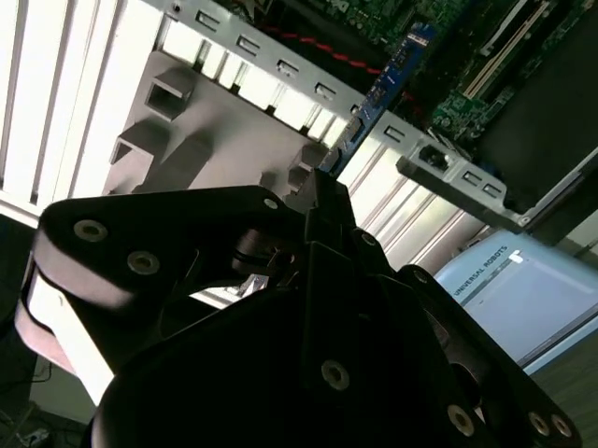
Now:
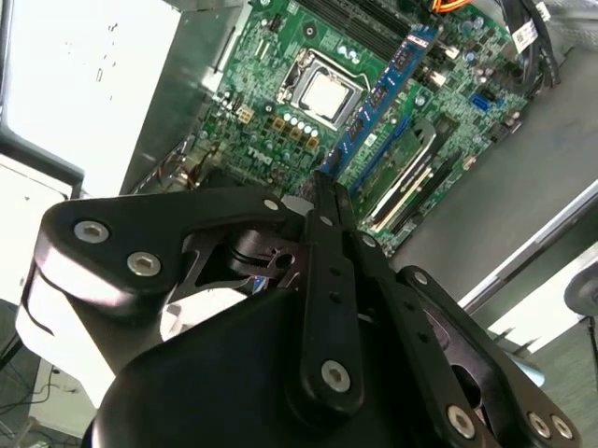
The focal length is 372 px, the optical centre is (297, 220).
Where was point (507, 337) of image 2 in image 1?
[591, 250]
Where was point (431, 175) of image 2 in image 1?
[546, 13]
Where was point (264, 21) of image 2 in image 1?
out of view
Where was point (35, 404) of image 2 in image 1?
[35, 384]
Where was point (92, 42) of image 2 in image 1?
out of view
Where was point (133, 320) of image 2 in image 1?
on the gripper
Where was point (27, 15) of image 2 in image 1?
out of view
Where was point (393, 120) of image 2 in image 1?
out of view
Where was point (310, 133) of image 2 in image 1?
out of view
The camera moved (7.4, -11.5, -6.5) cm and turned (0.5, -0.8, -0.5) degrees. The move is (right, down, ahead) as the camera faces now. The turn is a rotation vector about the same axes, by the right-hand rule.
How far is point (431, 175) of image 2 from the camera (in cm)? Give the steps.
In image 1: (546, 13)
Lens distortion: small
Corrected for the turn = (546, 13) rotated by (-0.5, 0.8, 0.5) degrees = (554, 17)
Shift in y = 17 - 175 = -158 px
Pixels from centre = 17 - 220 = -203 px
Depth = (focal length · move down - pixels from centre · move ahead) / shift = (372 · (-11.5) - (-203) · (-6.5)) / (-158) = (-4278 - 1319.5) / (-158) = -5597.5 / (-158) = 35.4 cm
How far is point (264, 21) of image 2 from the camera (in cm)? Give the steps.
In image 1: out of view, so can't triangulate
Depth by eye ≈ 30.3 cm
